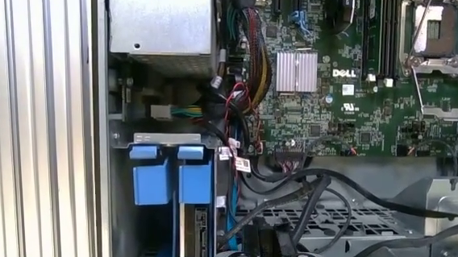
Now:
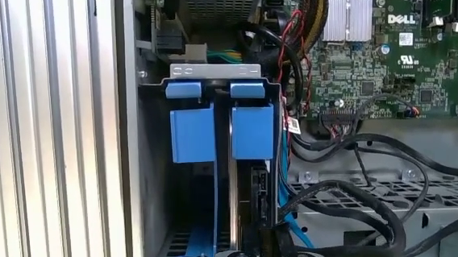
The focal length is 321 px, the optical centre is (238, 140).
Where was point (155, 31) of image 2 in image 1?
[125, 105]
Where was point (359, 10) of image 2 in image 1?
[306, 67]
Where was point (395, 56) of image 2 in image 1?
[339, 104]
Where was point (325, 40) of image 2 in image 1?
[278, 90]
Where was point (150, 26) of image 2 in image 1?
[121, 101]
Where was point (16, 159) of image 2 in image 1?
[17, 184]
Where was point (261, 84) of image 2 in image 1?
[201, 149]
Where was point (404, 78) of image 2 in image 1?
[346, 123]
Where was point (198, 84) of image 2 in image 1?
[154, 147]
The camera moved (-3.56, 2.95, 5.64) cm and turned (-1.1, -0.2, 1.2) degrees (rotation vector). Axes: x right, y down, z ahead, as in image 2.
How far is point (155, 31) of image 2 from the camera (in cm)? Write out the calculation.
Same point in image 1: (125, 105)
Lens distortion: small
With the camera's turn undone = (125, 105) rotated by (1.1, 0.2, -1.2) degrees = (125, 101)
Shift in y = 101 - 31 = 70 px
Pixels from centre = 101 - 140 = -39 px
Depth = (focal length * move down - pixels from centre * move ahead) / shift = (321 * 2.95 - (-39) * 5.64) / 70 = (946.95 - (-219.96)) / 70 = 1166.91 / 70 = 16.7 cm
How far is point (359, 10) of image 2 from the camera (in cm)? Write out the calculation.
Same point in image 1: (306, 67)
Lens distortion: small
With the camera's turn undone = (306, 67) rotated by (1.1, 0.2, -1.2) degrees = (306, 59)
Shift in x = 306 - 359 = -53 px
Pixels from centre = 306 - 238 = 68 px
Depth = (focal length * move right - pixels from centre * move ahead) / shift = (321 * (-3.56) - 68 * 5.64) / (-53) = (-1142.76 - 383.52) / (-53) = -1526.28 / (-53) = 28.8 cm
